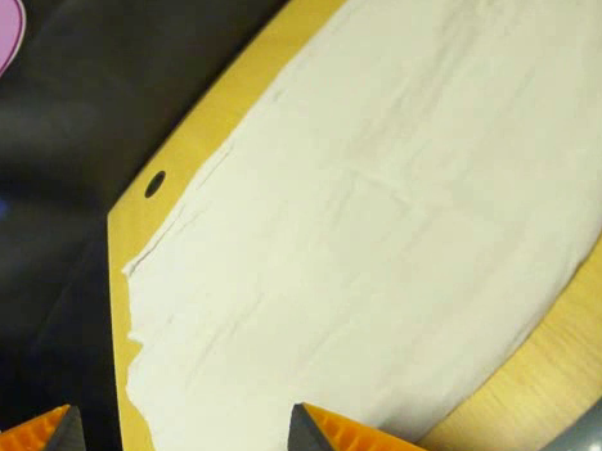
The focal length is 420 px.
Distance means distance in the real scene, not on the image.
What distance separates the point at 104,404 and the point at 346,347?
82.1 centimetres

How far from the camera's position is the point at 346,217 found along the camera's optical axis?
10.97 inches

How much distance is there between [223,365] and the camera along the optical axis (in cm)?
26.6

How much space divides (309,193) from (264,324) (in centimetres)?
12.3

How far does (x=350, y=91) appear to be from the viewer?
372 mm

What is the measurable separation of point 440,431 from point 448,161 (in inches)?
6.78

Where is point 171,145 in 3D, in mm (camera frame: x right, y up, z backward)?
(-224, 164, -693)

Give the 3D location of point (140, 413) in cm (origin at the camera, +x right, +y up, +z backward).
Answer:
(-12.2, -17.6, -28.6)

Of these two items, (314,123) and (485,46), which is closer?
(485,46)

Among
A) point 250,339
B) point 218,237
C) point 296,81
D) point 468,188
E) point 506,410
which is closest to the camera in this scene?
point 506,410

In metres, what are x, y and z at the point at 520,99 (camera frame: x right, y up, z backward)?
(0.147, 0.089, -0.228)

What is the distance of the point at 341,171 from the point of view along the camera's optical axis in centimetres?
31.2

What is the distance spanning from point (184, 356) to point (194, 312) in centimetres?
4.4

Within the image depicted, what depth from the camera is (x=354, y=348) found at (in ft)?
0.697

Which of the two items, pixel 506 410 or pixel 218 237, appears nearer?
pixel 506 410

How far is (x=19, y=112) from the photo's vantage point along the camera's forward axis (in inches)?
21.61

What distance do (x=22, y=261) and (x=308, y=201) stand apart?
1.980ft

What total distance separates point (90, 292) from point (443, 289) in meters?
0.727

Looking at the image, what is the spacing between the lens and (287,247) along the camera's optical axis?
0.989 ft

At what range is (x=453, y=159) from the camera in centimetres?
24.4

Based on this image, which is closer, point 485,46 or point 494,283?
point 494,283

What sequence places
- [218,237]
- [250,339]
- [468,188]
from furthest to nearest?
[218,237]
[250,339]
[468,188]

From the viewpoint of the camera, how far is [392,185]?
0.876 feet
